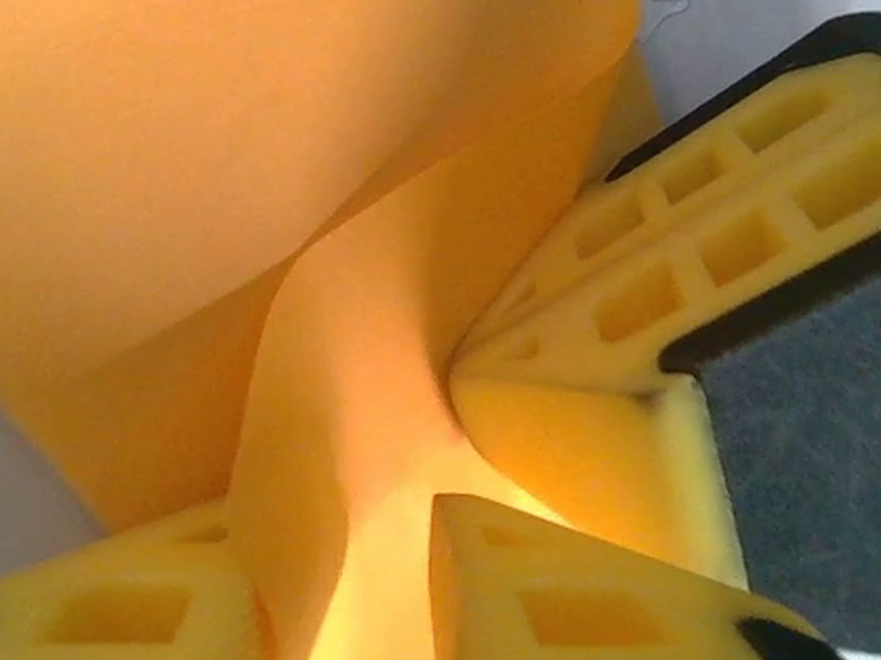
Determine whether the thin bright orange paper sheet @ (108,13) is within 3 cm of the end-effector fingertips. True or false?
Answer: false
